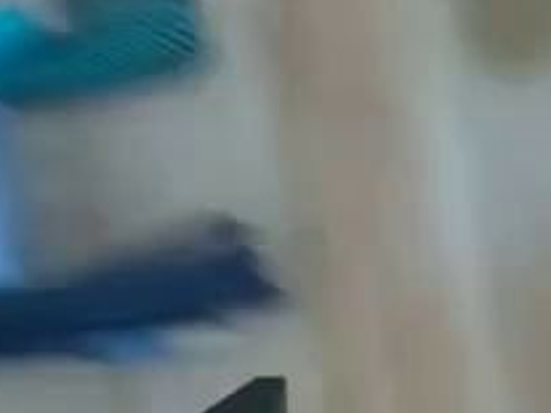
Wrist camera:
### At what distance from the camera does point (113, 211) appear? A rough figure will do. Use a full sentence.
The z-distance from the camera to point (113, 211) is 212 millimeters.

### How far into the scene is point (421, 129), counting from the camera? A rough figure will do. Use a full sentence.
Point (421, 129) is at a depth of 210 millimeters.

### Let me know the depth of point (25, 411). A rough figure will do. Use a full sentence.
Point (25, 411) lies at roughly 210 millimeters from the camera.

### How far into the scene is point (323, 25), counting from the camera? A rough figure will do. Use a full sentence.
Seen from the camera, point (323, 25) lies at a depth of 213 millimeters.

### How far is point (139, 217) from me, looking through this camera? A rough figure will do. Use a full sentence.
The z-distance from the camera to point (139, 217) is 212 millimeters.

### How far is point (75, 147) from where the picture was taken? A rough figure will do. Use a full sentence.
The z-distance from the camera to point (75, 147) is 214 millimeters.

